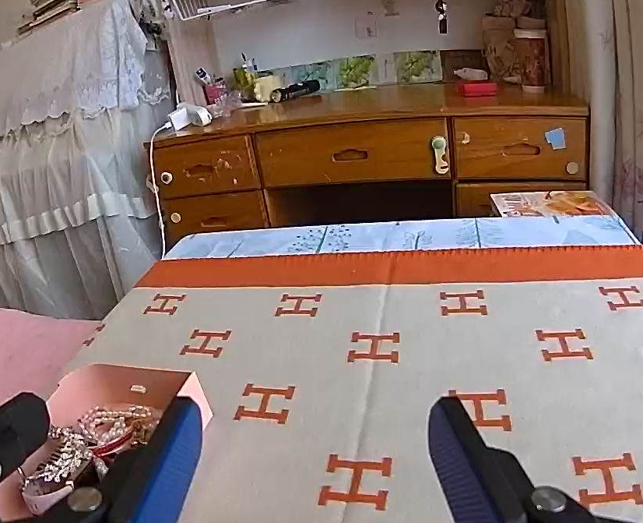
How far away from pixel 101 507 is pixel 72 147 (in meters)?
1.439

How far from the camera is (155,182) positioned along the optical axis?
1292mm

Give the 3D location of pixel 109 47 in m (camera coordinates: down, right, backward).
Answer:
(-0.672, -0.654, -1.270)

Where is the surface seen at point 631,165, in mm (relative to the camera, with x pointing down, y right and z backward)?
(-230, 721, -924)

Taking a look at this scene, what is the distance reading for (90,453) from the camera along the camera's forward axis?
31.3 cm

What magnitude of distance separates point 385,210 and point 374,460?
3.218ft

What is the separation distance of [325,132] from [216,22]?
804 millimetres

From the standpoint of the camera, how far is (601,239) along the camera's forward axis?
529 millimetres

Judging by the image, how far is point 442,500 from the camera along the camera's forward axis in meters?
0.272

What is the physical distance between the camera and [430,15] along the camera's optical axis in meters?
1.397

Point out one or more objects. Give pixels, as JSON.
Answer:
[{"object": "tray", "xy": [197, 391]}]

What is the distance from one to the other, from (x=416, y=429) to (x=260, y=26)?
1572 millimetres

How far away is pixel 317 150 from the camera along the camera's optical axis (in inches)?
46.02

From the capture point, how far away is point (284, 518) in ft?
0.912

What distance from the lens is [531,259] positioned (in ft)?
1.693

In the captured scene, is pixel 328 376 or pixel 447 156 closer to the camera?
pixel 328 376

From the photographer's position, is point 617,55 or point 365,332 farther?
point 617,55

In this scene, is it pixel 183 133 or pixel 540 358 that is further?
pixel 183 133
